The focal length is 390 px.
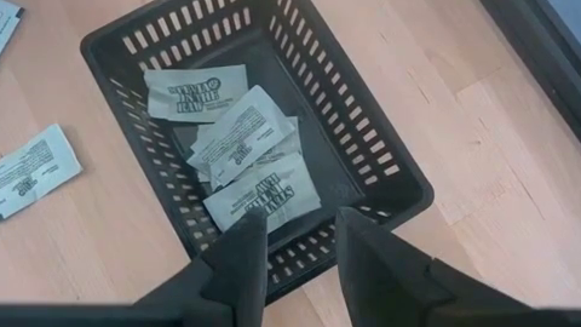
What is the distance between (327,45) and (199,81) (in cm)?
8.3

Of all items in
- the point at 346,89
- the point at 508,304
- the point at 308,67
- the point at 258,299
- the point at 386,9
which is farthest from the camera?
the point at 386,9

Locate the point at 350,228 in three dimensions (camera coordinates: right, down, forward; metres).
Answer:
(0.013, 0.015, 0.091)

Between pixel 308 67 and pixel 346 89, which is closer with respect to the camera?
pixel 346 89

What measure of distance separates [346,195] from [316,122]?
47mm

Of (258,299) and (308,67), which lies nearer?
(258,299)

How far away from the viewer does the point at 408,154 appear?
0.19 m

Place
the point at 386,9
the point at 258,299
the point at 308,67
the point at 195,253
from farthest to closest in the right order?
the point at 386,9 → the point at 308,67 → the point at 195,253 → the point at 258,299

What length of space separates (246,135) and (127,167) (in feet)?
0.25

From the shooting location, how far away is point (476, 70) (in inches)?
10.24

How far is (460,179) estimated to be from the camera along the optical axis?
9.74 inches

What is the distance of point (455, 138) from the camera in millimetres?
252

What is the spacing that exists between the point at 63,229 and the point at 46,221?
0.01 meters

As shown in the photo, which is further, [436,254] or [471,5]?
[471,5]

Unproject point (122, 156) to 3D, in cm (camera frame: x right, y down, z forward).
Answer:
(-10.2, -0.4, 23.2)

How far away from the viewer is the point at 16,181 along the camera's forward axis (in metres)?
0.22

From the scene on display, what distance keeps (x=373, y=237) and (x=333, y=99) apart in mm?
144

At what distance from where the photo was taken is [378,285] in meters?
0.08

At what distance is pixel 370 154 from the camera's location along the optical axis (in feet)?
0.70

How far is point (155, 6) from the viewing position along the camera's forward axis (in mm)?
193

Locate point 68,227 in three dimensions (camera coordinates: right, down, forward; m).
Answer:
(-0.132, 0.038, 0.222)

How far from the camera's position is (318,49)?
20.9cm

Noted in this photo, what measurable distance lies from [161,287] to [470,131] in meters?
0.24
